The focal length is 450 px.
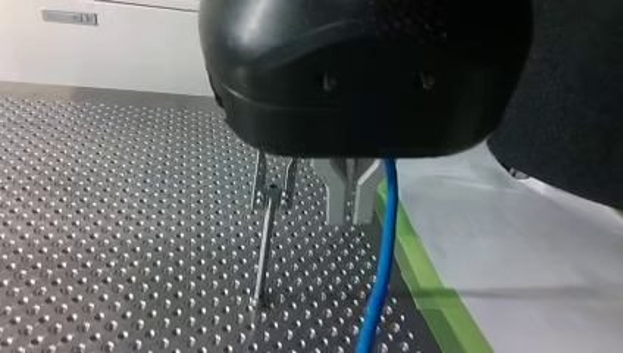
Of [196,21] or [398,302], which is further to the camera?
[196,21]

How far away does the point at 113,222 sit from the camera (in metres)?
0.458

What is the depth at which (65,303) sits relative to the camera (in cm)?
36.7

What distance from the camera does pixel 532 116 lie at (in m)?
0.751

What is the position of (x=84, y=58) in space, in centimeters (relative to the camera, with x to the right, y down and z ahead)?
(-56.7, -32.3, 109.6)

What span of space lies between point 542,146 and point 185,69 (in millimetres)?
864

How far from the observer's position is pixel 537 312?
0.459 m

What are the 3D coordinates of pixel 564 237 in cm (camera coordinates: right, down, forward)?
(33.3, 6.3, 60.0)

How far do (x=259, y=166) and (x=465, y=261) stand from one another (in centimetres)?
29.8

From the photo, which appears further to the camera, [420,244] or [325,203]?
[325,203]

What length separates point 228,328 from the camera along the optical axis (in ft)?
1.234

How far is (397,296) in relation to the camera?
44.0cm

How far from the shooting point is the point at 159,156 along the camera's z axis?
1.894 ft

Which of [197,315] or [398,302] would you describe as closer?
[197,315]

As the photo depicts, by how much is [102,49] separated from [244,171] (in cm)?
74.0

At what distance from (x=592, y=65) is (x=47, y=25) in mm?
1120

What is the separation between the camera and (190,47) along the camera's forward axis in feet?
3.730
